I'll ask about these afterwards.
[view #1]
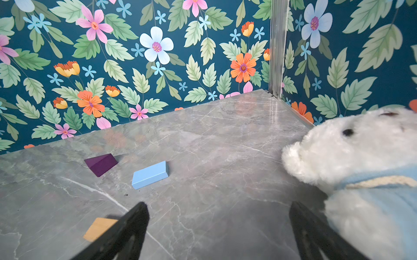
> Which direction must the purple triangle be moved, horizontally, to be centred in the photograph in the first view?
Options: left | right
right
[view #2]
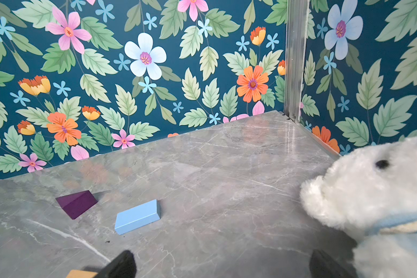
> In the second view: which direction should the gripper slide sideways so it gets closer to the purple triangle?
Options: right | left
left
